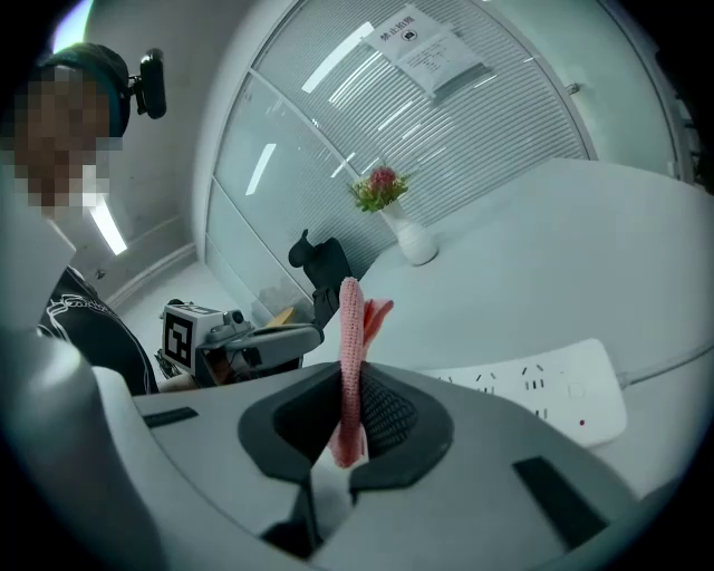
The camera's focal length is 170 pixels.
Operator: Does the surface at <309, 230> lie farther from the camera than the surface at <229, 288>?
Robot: no
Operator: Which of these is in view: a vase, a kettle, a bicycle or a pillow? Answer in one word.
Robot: Vase
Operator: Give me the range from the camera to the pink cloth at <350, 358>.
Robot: 3.9 inches
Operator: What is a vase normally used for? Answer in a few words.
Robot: Holding flowers
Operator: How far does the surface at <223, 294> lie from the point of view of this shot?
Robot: 118.3 inches
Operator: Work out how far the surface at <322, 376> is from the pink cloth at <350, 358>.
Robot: 0.8 inches
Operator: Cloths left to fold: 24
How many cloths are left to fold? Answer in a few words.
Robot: 24 cloths
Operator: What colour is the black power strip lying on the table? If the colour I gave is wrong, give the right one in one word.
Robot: White
